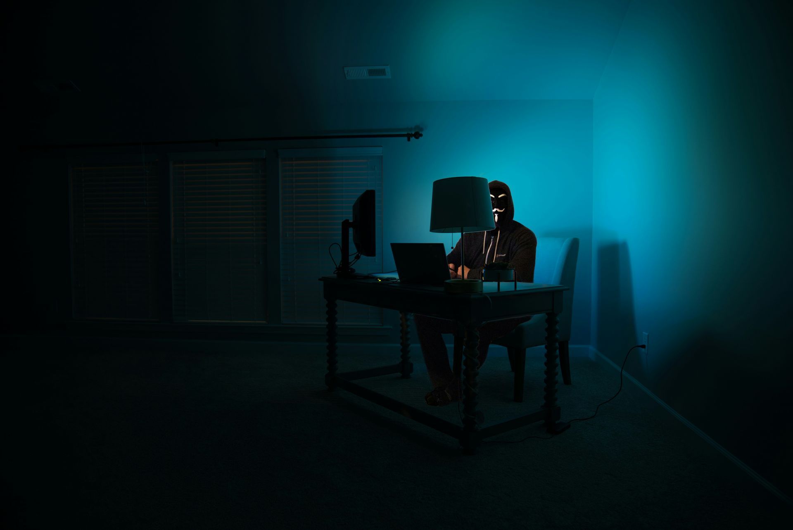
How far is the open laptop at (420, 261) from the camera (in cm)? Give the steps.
Edges: (395, 263), (447, 263)
True span ≈ 26.4 cm
Span in the image = 447 − 395 = 52 px
Focal length ≈ 440 px
Distance from the camera = focal length × true span / span in the image = 440 × 26.4 / 52 = 223.4 cm
